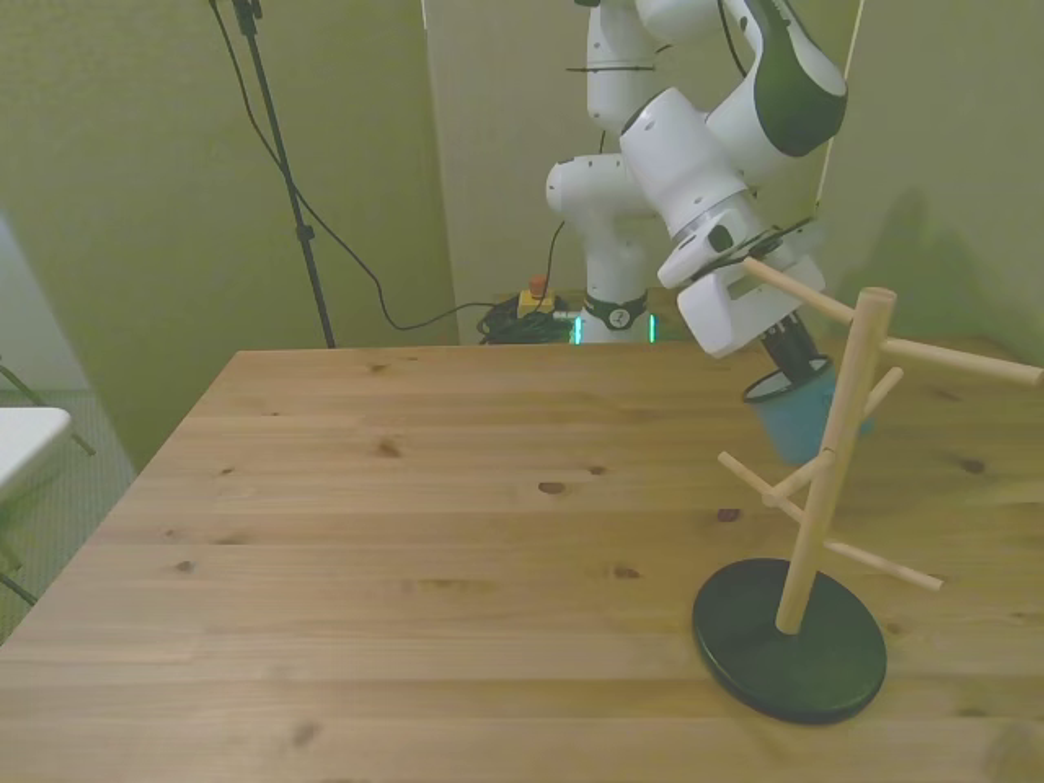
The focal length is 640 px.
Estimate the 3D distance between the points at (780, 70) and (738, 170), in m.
0.10
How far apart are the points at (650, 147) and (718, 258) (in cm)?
13.2
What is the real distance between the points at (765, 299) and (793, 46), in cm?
23.4
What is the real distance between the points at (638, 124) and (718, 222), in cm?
12.6
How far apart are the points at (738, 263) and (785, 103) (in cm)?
15.0
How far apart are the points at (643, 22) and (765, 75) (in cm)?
23.2
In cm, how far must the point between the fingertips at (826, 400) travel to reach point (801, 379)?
3.5
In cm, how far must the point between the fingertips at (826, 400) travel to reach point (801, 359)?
5.3
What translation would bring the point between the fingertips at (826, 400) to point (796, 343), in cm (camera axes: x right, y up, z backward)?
-3.4, 5.6, 1.1
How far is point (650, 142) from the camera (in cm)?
61.7
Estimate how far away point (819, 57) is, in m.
0.59
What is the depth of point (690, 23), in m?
0.73
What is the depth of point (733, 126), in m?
0.63
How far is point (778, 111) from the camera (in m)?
0.59
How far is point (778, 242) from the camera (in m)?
0.66
